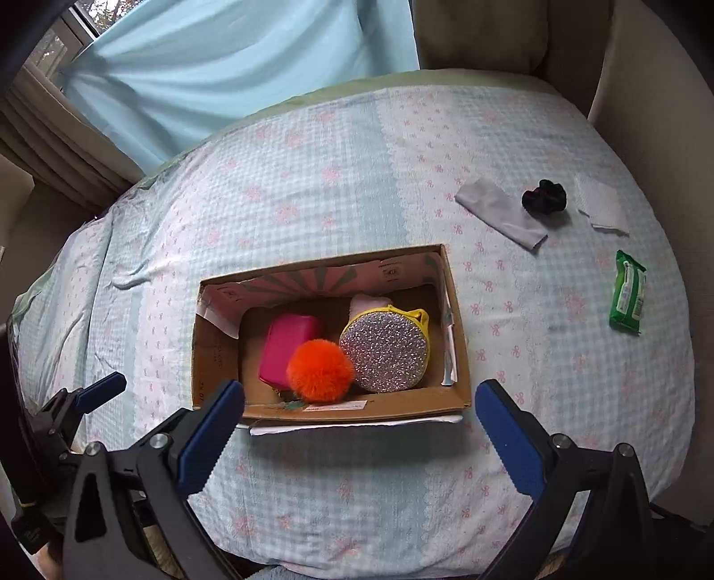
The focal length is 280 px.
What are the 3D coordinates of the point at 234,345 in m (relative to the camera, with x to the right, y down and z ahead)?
(-0.184, 0.060, 0.374)

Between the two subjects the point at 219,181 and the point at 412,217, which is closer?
the point at 412,217

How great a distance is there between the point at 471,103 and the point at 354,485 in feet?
2.449

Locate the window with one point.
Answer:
(67, 45)

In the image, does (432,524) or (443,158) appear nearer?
(432,524)

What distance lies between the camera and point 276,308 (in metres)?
0.395

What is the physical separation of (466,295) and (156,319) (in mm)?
597

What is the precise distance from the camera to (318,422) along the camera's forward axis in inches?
9.87

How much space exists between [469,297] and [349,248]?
19.1cm

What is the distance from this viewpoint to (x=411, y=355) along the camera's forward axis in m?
0.309

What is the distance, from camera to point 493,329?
32.9cm

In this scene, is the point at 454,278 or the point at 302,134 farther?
the point at 302,134

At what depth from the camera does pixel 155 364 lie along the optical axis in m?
0.442

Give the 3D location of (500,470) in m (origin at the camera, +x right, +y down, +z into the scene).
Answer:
(0.182, 0.212, 0.270)

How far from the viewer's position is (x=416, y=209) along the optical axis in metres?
0.406

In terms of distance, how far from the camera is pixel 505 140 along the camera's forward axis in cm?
40.4

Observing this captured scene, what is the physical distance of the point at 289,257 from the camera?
430 mm

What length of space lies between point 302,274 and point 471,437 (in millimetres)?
291
